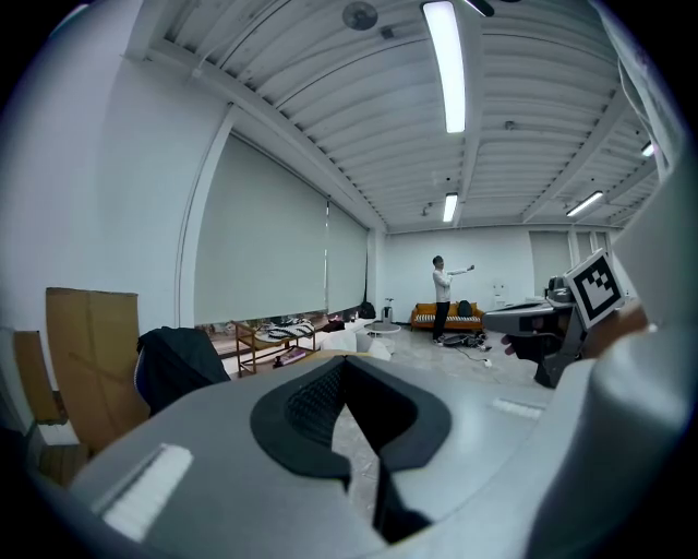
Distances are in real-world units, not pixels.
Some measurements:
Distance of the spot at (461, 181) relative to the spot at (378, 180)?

Approximately 141.1 centimetres.

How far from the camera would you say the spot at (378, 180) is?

About 258.2 centimetres from the camera.

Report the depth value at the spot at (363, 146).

185.3 centimetres, roughly.

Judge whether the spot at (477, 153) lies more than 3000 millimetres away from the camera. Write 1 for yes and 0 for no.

0

